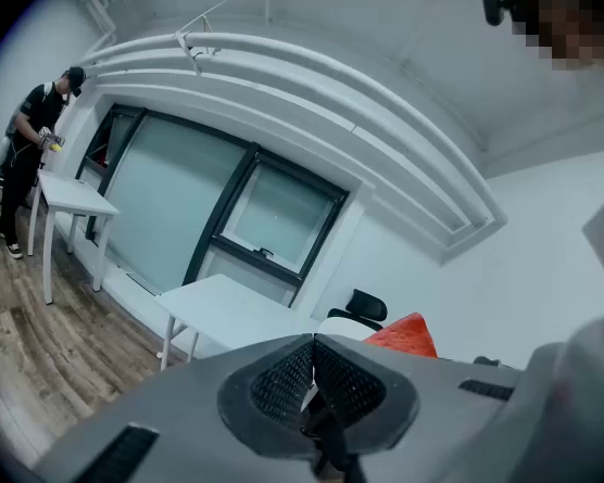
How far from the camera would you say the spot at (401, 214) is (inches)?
44.4 inches.
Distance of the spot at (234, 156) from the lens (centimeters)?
134.5 centimeters.
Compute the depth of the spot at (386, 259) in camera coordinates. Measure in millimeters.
1116 millimeters.
